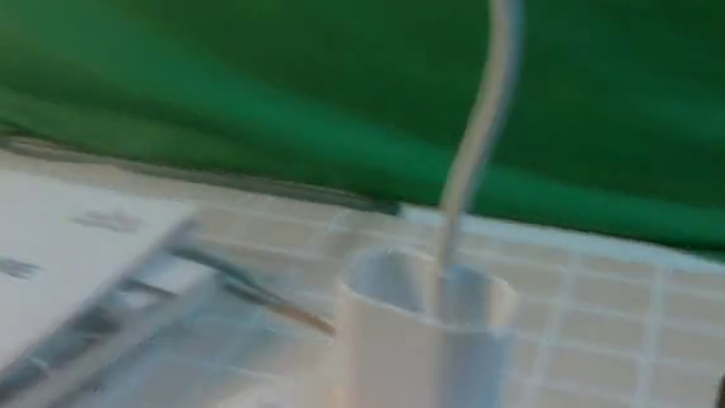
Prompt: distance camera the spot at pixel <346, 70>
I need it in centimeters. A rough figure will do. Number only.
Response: 69

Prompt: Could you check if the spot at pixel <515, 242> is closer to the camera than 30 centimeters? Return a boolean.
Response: False

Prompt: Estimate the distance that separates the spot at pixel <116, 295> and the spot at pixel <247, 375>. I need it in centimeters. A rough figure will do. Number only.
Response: 7

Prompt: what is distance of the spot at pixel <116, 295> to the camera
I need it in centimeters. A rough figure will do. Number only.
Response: 53

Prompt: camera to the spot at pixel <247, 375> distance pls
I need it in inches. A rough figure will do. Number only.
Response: 21

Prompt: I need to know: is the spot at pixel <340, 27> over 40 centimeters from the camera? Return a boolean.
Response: True

